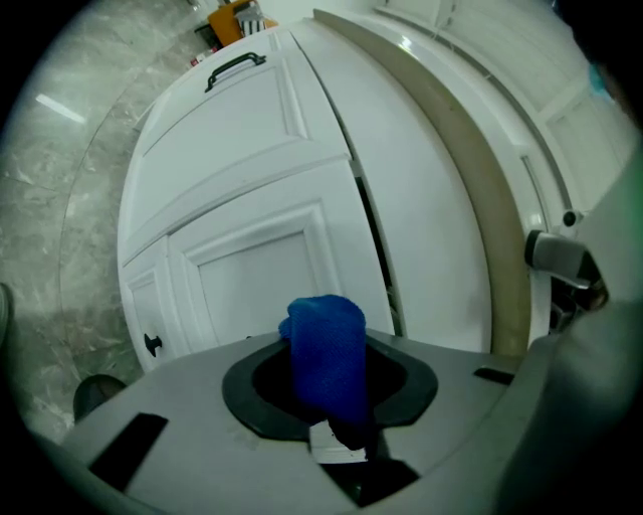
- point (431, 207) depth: 4.1 inches
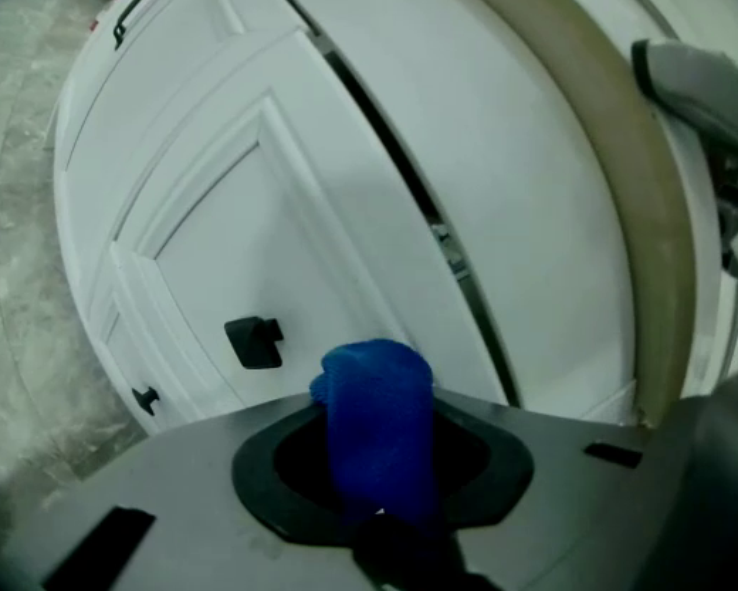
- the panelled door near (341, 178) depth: 3.4 inches
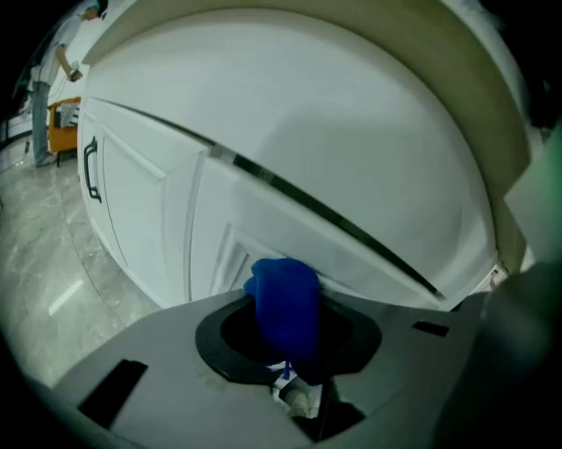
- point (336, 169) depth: 2.5 inches
